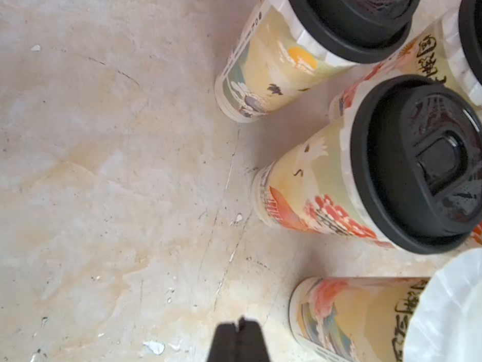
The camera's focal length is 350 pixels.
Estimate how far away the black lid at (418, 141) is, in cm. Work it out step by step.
Actual size ≈ 8.7 cm
Opposite edges: (410, 75), (432, 252)
Size in the image = √((432 − 410)² + (252 − 75)²) = 178 px
Depth = focal length × actual size ÷ size in the image = 350 × 8.7 ÷ 178 = 17.1 cm
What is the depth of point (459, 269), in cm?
17.8
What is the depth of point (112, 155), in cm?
29.3
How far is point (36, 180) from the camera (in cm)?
26.9
